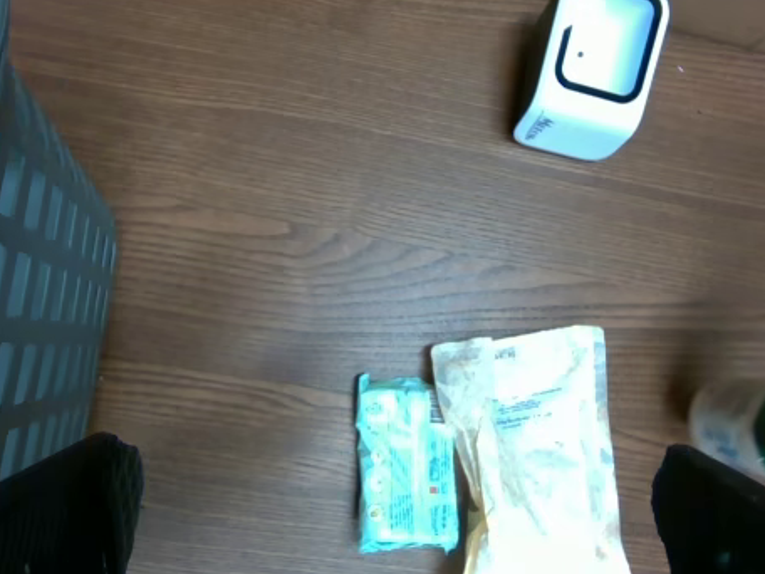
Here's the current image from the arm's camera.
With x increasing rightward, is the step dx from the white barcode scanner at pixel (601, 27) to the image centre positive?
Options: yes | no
no
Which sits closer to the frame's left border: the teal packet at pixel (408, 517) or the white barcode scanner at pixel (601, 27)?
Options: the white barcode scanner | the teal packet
the teal packet
